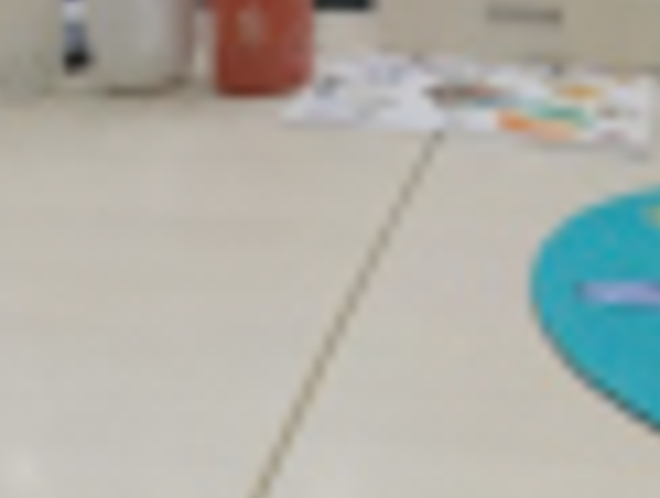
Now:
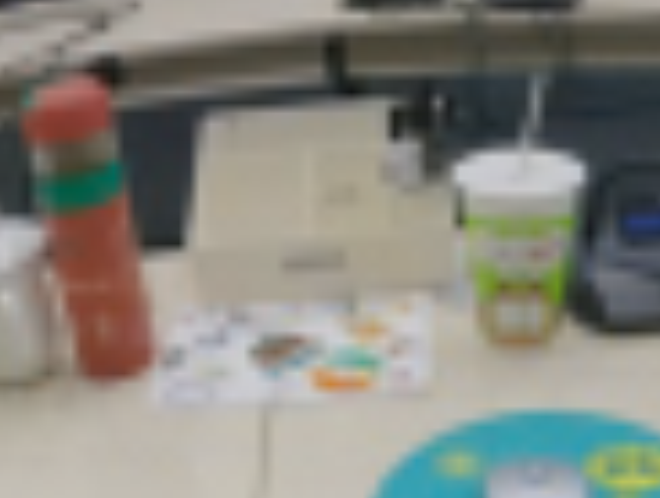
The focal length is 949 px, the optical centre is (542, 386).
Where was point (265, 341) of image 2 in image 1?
[447, 84]
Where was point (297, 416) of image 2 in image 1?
[471, 146]
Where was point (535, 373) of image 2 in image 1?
out of view
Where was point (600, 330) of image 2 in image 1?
out of view
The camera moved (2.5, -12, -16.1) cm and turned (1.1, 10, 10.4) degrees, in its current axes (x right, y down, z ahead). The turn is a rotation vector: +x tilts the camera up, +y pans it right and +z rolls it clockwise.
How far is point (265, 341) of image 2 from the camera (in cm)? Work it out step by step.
In image 1: (447, 84)
Lens distortion: too large to triangulate
Depth by eye ≈ 71.4 cm
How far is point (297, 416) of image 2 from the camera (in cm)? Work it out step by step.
In image 1: (471, 146)
Lens distortion: small
With the camera's turn undone = (471, 146) rotated by (-1.1, -10, -10.4) degrees = (260, 190)
Disparity in y = 190 − 416 = -226 px
Pixels from centre = 190 − 386 = -196 px
Depth = (focal length × move down − pixels from centre × move ahead) / disparity = (949 × (-12) − (-196) × (-16.1)) / (-226) = (-11388 − 3155.6) / (-226) = -14543.6 / (-226) = 64.4 cm
